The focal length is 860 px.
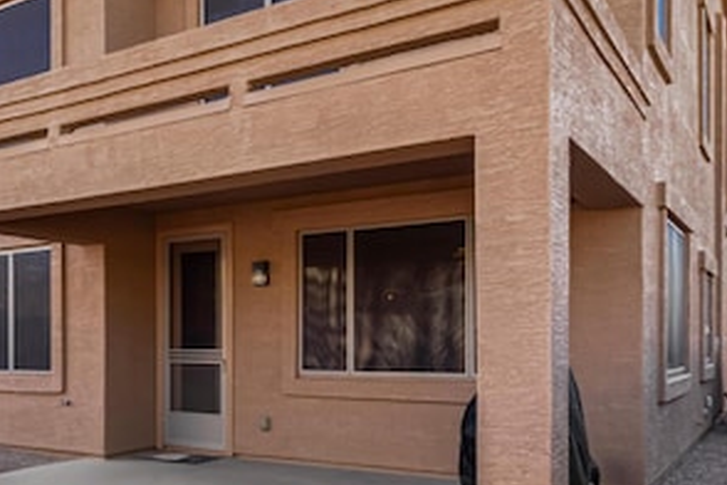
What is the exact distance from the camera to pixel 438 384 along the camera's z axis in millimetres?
8660

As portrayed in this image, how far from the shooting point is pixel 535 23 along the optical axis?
5.07 meters

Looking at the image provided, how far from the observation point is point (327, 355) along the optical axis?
9268 millimetres

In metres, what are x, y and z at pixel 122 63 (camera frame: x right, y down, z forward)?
(-1.90, -1.42, 6.61)

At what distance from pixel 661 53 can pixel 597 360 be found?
3.02 m

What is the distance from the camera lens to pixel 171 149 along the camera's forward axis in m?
6.32

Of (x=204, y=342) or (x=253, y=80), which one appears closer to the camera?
(x=253, y=80)

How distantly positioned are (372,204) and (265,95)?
3.22 m

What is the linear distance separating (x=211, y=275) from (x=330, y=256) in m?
1.63

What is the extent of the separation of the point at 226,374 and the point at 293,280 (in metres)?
1.43

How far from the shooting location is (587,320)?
26.2ft

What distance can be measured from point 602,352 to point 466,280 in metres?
1.40

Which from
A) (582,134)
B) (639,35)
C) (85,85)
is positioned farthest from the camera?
(639,35)

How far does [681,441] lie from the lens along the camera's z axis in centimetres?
1032

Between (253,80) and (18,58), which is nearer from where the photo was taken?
(253,80)

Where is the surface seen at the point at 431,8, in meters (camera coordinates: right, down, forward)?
(0.39, -1.42, 5.42)

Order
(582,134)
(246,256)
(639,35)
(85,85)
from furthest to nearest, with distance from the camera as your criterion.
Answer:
(246,256), (639,35), (85,85), (582,134)

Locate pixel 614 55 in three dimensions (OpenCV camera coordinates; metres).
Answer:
(1.78, -1.36, 6.73)

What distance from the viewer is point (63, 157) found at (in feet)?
22.6

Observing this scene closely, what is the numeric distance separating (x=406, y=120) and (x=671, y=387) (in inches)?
208

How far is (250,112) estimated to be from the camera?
19.6 feet

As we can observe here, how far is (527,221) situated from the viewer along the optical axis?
4981 millimetres

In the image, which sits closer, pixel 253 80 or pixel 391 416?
pixel 253 80
